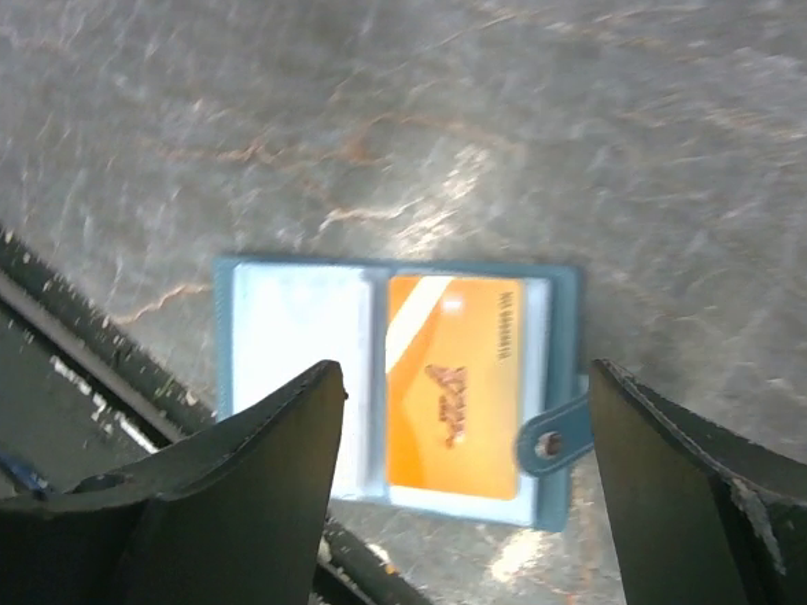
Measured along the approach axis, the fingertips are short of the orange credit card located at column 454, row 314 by 61 mm.
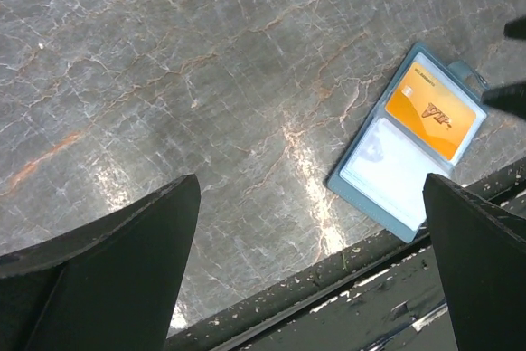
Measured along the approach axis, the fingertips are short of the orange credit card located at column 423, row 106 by 166 mm.
